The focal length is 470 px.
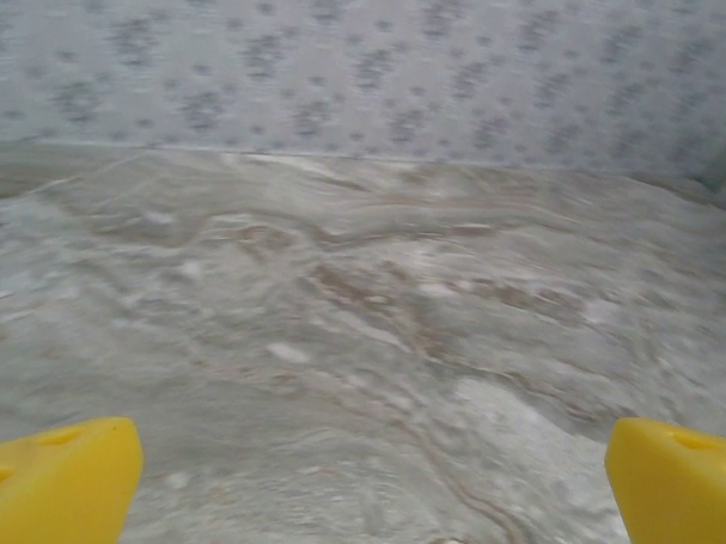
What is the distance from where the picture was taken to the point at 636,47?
21.63 inches

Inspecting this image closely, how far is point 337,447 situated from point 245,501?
0.222ft

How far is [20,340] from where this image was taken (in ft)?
1.052

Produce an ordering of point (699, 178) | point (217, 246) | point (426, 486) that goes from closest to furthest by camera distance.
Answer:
point (426, 486), point (217, 246), point (699, 178)

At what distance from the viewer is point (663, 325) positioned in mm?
477

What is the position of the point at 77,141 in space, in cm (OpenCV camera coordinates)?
(-29.6, -13.5, 48.2)

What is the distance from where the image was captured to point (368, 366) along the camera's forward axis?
36.9 centimetres

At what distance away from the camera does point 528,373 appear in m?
0.398

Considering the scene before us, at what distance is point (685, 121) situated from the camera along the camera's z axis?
66.0cm

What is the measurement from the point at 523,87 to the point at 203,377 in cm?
48.0

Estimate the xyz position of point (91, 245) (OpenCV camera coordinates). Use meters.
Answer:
(-0.224, -0.022, 0.386)

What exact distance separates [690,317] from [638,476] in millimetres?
510

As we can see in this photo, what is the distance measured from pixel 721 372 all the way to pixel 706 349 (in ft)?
0.084

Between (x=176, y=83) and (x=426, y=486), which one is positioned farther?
(x=176, y=83)

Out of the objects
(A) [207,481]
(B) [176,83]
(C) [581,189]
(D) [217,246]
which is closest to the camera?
(A) [207,481]

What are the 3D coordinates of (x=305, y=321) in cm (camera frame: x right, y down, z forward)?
(-4.7, 4.0, 38.4)

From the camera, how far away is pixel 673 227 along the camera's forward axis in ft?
2.001

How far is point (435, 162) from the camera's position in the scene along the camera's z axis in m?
0.614

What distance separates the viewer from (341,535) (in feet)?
0.936

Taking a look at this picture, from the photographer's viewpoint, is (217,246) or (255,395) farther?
(217,246)

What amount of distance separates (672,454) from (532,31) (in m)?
0.537

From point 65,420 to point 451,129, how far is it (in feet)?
1.616

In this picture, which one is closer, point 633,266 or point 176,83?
point 176,83
